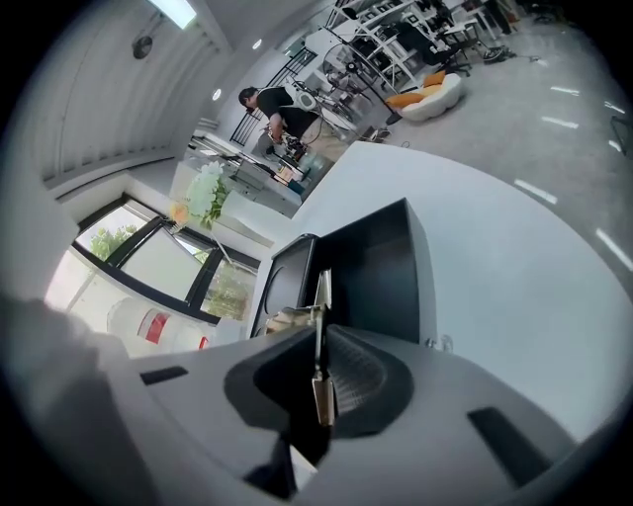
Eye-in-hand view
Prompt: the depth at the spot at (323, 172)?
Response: 261.9cm

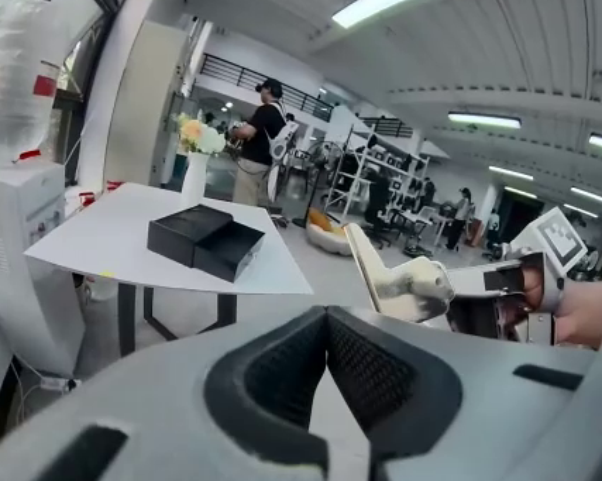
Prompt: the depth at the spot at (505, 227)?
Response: 429.4cm

